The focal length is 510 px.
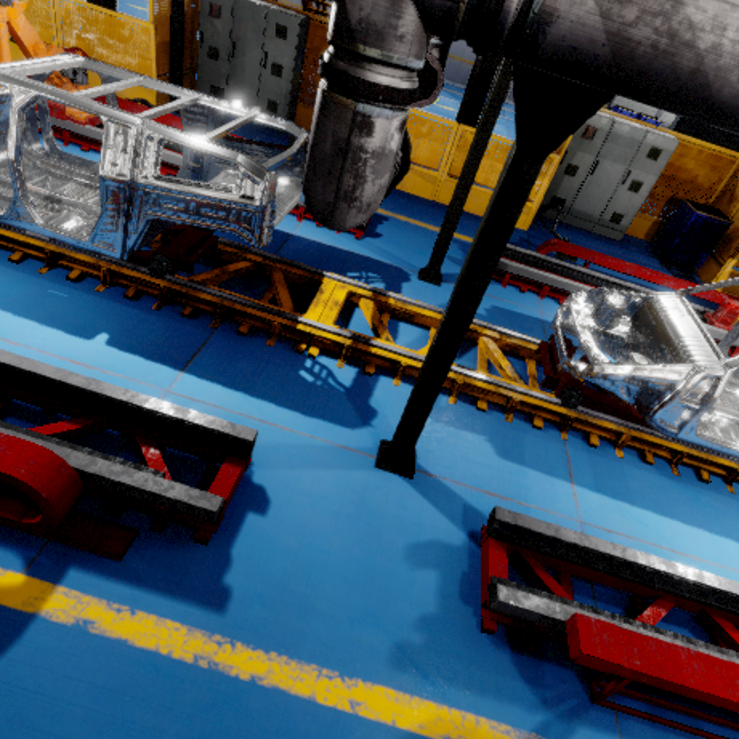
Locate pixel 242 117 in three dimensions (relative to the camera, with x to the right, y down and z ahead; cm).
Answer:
(-136, -269, 556)

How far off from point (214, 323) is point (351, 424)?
1974 mm

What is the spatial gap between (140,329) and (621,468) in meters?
5.27

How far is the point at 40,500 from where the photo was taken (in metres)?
3.13

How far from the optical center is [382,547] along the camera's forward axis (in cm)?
399

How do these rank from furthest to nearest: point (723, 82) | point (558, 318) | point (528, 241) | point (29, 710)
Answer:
point (528, 241) → point (558, 318) → point (29, 710) → point (723, 82)

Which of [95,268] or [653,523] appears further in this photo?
[95,268]

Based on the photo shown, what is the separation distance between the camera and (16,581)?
3137 millimetres

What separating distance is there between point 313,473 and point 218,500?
1.05 m

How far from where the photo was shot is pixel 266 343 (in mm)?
5610

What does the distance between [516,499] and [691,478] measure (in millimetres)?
2380

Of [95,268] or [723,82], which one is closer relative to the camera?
[723,82]

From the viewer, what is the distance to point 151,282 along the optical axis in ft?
18.9

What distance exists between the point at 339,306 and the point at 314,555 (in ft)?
10.5

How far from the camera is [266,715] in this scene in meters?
2.92

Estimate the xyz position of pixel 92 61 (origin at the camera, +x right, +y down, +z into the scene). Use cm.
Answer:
(-303, -335, 566)

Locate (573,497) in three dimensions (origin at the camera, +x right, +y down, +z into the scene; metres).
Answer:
(1.97, 1.25, 4.97)

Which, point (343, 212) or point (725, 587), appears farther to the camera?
point (725, 587)

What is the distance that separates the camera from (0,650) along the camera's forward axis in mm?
2839

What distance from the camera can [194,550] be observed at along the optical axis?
3.58 metres

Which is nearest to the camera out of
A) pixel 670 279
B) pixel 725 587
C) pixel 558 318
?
pixel 725 587

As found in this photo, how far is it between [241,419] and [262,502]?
0.93m

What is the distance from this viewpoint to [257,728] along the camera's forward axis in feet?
9.38
